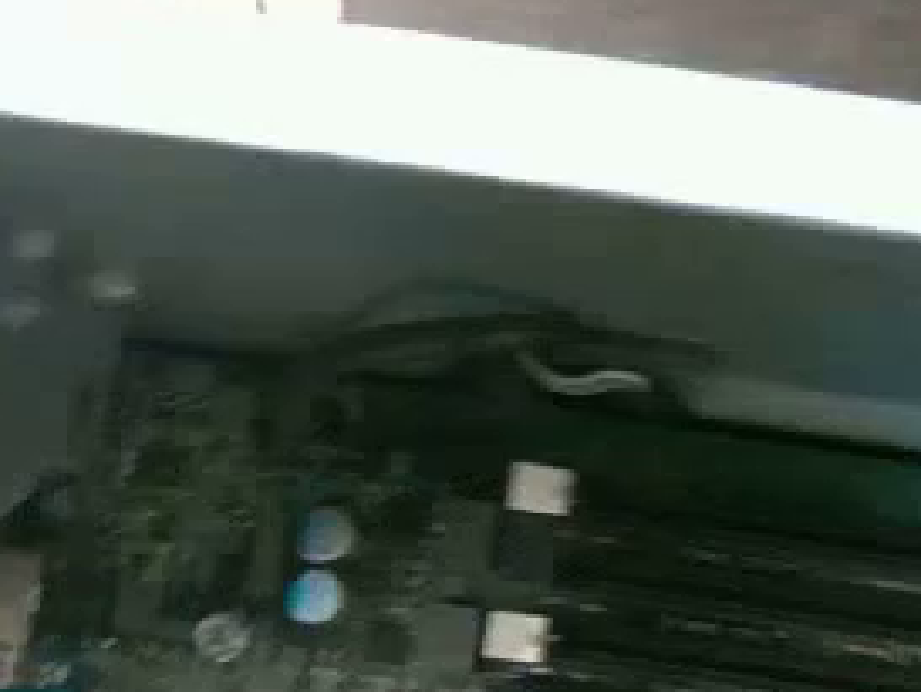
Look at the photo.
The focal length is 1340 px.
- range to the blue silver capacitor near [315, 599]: 0.19 m
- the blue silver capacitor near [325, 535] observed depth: 0.19 m
